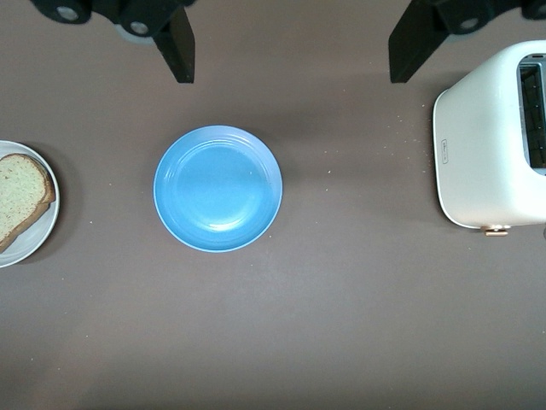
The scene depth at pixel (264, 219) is 515 mm.
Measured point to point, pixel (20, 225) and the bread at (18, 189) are 56 mm apart.
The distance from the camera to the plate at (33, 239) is 510 mm.
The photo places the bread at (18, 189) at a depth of 505 mm.
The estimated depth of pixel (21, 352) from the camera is 500 mm.
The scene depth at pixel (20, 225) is 501 mm.
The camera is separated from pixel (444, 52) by 570 mm.
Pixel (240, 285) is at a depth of 518 mm.
